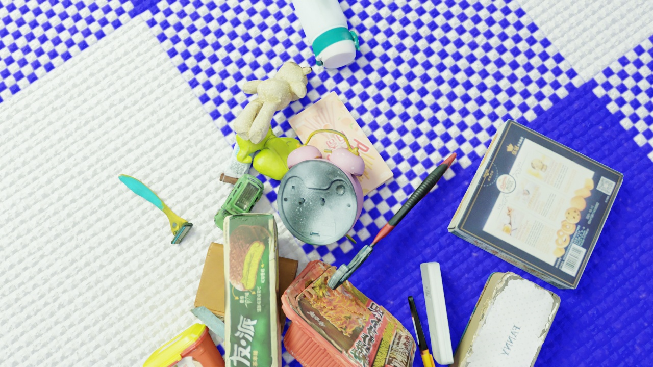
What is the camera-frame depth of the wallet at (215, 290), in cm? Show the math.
Edge pixels: (194, 300), (285, 321)
Real size parallel to the image plane: about 13.2 cm
Size in the image = sqrt((285 - 194)^2 + (321 - 300)^2) = 93 px
Focal length: about 470 px
Depth = focal length * real size / size in the image = 470 * 13.2 / 93 = 66.7 cm
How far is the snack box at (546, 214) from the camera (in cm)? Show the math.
Edge pixels: (475, 173), (600, 235)
Real size parallel to the image plane: about 19.8 cm
Size in the image = sqrt((600 - 475)^2 + (235 - 173)^2) = 140 px
Depth = focal length * real size / size in the image = 470 * 19.8 / 140 = 66.5 cm
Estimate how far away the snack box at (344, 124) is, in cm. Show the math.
Edge pixels: (310, 105), (372, 191)
Real size parallel to the image plane: about 15.7 cm
Size in the image = sqrt((372 - 310)^2 + (191 - 105)^2) = 106 px
Depth = focal length * real size / size in the image = 470 * 15.7 / 106 = 69.6 cm
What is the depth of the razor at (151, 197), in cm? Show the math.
Edge pixels: (118, 177), (186, 234)
Real size parallel to the image plane: about 13.0 cm
Size in the image = sqrt((186 - 118)^2 + (234 - 177)^2) = 89 px
Depth = focal length * real size / size in the image = 470 * 13.0 / 89 = 68.7 cm
